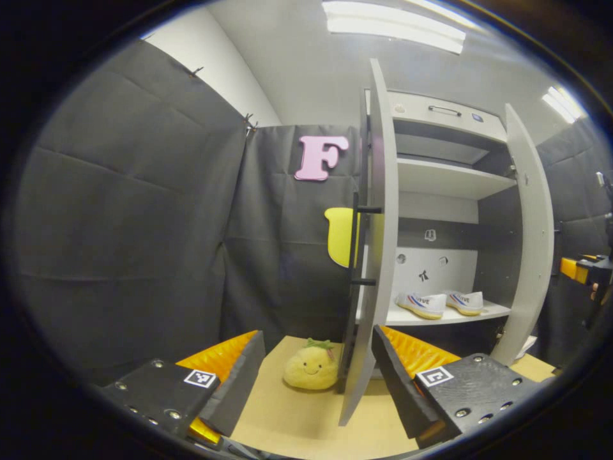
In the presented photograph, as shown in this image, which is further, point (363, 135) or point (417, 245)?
point (417, 245)

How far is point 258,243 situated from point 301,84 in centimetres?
252.8

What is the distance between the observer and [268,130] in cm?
130.6

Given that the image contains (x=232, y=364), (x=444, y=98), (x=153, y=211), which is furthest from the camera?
(x=153, y=211)

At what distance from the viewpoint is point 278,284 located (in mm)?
1077

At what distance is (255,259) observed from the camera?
1.105m

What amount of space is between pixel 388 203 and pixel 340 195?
91.7cm

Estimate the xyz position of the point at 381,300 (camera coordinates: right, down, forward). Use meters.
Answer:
(0.088, 0.095, 0.217)

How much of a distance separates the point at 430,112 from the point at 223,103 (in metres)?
1.182

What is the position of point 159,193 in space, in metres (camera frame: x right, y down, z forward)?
(-0.622, -0.174, 0.685)

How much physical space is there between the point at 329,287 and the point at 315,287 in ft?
0.247

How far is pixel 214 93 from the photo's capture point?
2.913ft

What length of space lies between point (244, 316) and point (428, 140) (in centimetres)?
135.3

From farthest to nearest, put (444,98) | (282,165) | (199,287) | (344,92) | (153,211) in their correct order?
1. (344,92)
2. (282,165)
3. (199,287)
4. (153,211)
5. (444,98)

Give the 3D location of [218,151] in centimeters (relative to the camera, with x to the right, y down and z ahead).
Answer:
(-52.6, -52.6, 104.2)

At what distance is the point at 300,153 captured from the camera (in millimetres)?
1221

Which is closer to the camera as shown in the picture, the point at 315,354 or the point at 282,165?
the point at 315,354

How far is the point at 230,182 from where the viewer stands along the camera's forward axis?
1168 millimetres

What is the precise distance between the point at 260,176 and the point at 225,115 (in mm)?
543

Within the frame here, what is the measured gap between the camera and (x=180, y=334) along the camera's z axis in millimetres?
719

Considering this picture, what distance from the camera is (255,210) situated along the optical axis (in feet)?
3.812

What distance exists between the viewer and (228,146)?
113.3 centimetres

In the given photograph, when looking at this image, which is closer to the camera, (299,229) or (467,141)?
(467,141)
